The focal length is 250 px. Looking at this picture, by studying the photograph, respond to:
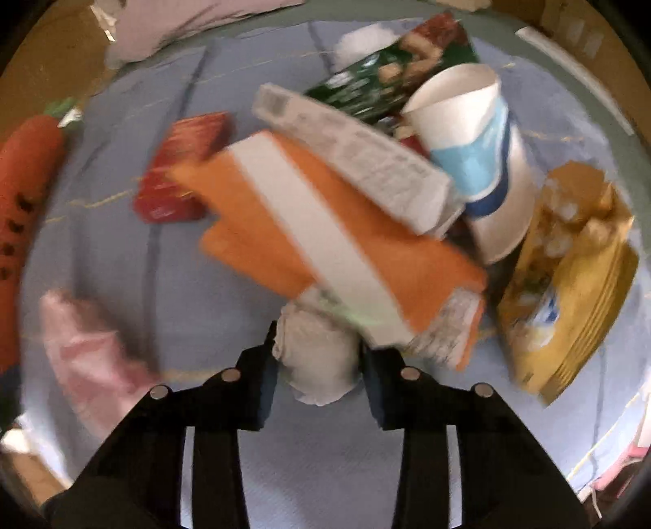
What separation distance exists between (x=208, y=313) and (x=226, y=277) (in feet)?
0.08

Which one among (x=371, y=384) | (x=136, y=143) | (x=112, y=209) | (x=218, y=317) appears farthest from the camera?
(x=136, y=143)

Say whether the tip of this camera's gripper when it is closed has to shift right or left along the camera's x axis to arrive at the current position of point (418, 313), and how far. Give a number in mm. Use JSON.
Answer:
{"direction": "right", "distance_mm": 37}

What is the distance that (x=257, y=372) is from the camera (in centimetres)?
8.1

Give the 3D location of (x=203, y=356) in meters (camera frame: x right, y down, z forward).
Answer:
(-0.068, 0.053, 0.126)

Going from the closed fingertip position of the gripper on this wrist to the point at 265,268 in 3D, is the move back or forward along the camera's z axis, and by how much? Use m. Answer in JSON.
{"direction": "back", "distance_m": 0.029}

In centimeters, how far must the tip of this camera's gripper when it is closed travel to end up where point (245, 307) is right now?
4.6

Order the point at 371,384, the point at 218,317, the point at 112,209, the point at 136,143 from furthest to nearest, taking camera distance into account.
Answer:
1. the point at 136,143
2. the point at 112,209
3. the point at 218,317
4. the point at 371,384

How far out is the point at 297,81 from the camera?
0.642 feet

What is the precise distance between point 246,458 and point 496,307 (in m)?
0.17

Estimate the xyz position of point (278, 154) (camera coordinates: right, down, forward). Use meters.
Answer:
(-0.018, -0.046, 0.097)

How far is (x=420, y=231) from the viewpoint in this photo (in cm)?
8.5

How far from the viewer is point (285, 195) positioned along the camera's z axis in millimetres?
94

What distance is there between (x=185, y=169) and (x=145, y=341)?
11.6 centimetres

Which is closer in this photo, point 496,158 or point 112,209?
point 496,158

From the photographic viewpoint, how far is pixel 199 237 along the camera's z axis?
149 mm

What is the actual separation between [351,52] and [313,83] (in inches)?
2.50

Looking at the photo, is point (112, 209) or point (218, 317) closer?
point (218, 317)

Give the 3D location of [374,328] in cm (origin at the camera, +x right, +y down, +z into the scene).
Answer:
(2.0, 2.4, 9.2)

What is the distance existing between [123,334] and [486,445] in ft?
0.68

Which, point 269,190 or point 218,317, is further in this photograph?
point 218,317

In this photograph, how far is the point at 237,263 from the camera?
0.337 ft

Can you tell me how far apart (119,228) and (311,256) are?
0.18 m

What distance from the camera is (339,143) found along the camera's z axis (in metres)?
0.10

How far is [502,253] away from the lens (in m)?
0.10

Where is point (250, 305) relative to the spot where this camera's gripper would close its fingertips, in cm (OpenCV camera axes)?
(-4.0, -1.4, 0.4)

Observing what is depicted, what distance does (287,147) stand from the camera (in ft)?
0.32
